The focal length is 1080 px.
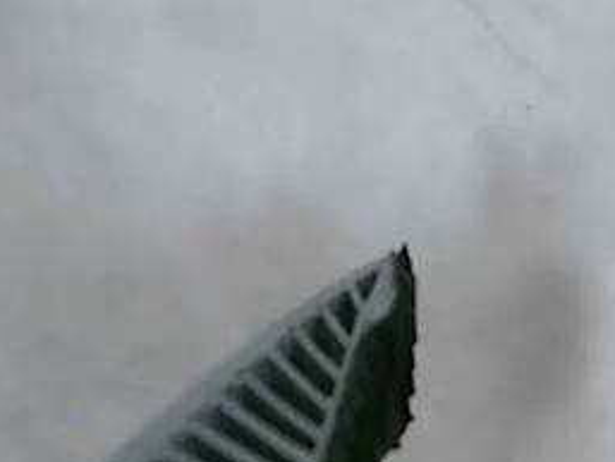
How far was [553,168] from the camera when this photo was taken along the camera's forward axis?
0.179 meters

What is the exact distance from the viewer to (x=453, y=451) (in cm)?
17.8

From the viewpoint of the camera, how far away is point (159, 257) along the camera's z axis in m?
0.193

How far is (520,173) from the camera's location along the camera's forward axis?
0.180 m

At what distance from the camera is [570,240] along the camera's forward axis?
17.6 centimetres

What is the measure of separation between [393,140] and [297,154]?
17 millimetres

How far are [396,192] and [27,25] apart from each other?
2.90 inches

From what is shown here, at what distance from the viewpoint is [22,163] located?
20.0 centimetres

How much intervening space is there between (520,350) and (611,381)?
15 millimetres

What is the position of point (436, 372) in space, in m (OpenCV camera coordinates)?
(0.021, 0.023, 0.181)

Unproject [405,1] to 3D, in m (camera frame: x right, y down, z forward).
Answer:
(0.017, -0.040, 0.185)

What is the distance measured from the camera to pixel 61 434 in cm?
19.5

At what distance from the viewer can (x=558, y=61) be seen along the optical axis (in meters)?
0.180

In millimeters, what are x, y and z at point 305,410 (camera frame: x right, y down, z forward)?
(0, 18, 114)

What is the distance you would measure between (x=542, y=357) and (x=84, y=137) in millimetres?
88

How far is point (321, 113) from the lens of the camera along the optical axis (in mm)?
188
